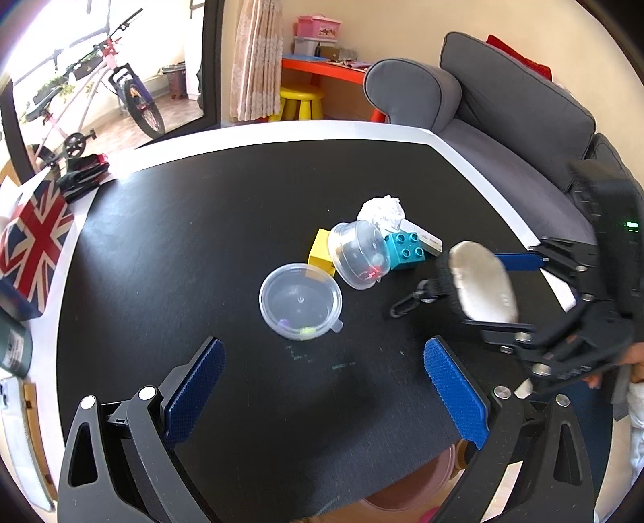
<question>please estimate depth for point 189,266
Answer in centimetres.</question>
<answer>About 20.5 centimetres.</answer>
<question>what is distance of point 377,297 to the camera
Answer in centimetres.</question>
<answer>About 21.7 centimetres.</answer>
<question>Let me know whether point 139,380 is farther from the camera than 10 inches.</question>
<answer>No.</answer>
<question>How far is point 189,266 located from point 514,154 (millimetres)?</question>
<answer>About 1163 millimetres.</answer>
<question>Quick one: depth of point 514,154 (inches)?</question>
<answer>About 28.4 inches.</answer>
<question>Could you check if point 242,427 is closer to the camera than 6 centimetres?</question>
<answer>No.</answer>
